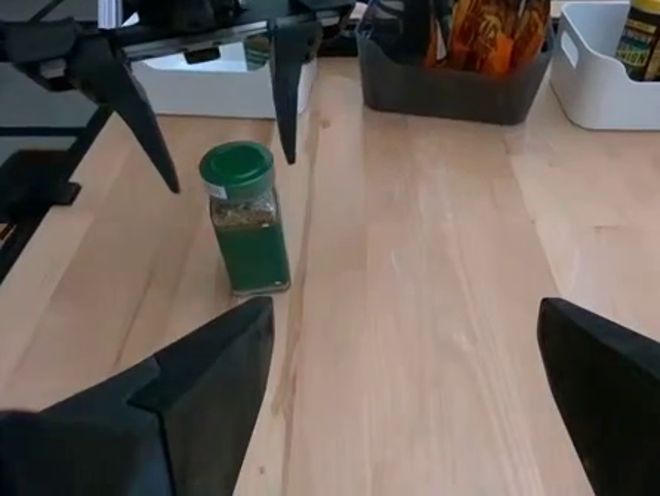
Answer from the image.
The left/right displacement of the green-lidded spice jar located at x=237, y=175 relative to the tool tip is 8.3cm to the left.
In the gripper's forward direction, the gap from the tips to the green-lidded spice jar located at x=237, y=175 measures 17.8cm.
